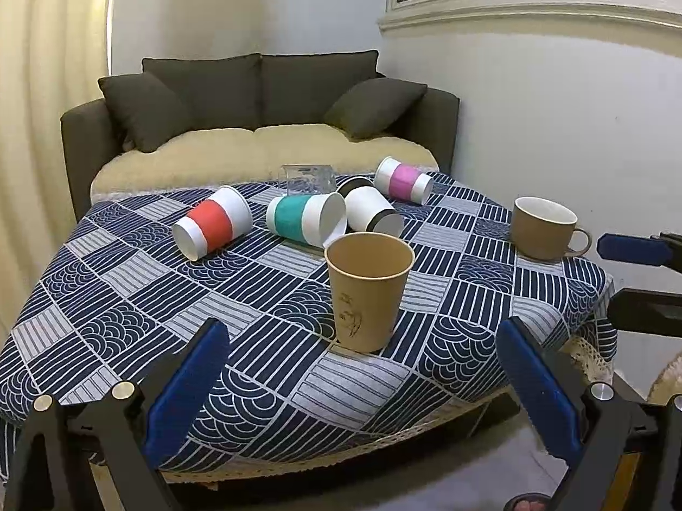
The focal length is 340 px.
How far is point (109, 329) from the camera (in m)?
0.251
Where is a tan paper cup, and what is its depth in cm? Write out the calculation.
Position in the image: (370, 265)
Edges: (342, 345), (376, 233)
Apparent span = sqrt((376 - 342)**2 + (345 - 233)**2) = 117 px
True span ~ 10.2 cm
Distance = focal length * true span / apparent span = 340 * 10.2 / 117 = 29.6 cm
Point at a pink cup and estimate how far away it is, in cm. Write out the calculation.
Position in the image: (403, 181)
Edges: (376, 170), (429, 193)
Apparent span = sqrt((429 - 376)**2 + (193 - 170)**2) = 58 px
True span ~ 10.3 cm
Distance = focal length * true span / apparent span = 340 * 10.3 / 58 = 60.4 cm
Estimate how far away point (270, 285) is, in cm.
35.4
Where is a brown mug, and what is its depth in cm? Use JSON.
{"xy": [542, 225], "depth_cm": 40.5}
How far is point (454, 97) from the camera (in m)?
1.079
